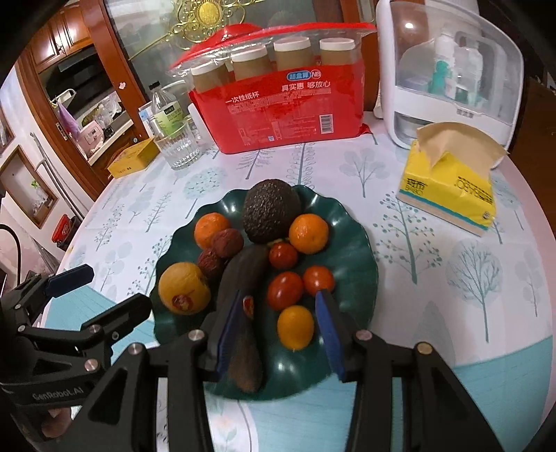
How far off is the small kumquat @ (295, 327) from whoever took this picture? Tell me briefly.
The small kumquat @ (295, 327) has a depth from the camera of 157mm.
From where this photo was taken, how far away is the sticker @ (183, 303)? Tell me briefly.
The sticker @ (183, 303) appears at a camera distance of 178mm.
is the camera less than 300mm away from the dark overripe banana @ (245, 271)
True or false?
true
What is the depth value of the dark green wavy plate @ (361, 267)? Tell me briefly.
Along the camera's viewing axis, the dark green wavy plate @ (361, 267) is 185mm out.
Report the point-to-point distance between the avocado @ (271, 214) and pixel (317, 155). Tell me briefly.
The segment joining the avocado @ (271, 214) and pixel (317, 155) has a length of 182mm.
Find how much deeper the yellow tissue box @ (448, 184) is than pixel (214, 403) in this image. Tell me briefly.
Subtracting the depth of pixel (214, 403) from that of the yellow tissue box @ (448, 184) gives 24mm.
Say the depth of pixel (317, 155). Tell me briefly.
The distance from the camera to pixel (317, 155) is 331mm.
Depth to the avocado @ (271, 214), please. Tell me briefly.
The avocado @ (271, 214) sits 209mm from the camera.
